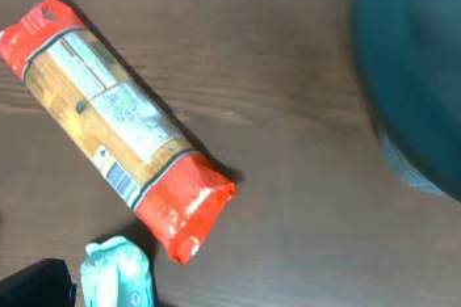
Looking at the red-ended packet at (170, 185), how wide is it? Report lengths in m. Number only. 0.079
